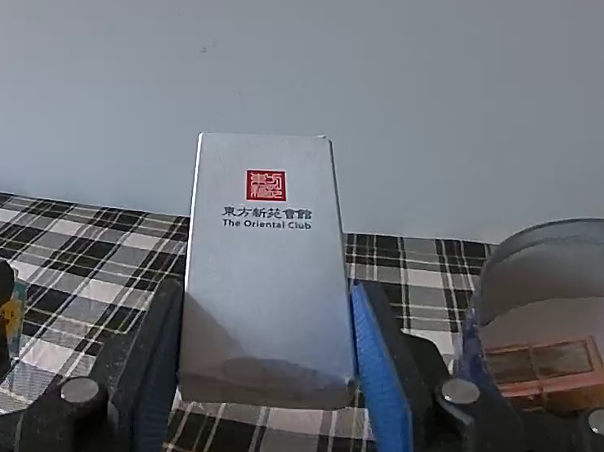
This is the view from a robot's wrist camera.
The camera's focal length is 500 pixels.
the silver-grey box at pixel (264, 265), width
For the silver-grey box at pixel (264, 265), the width is 39 millimetres.
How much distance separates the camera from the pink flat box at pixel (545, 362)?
The pink flat box at pixel (545, 362) appears at a camera distance of 185 millimetres.
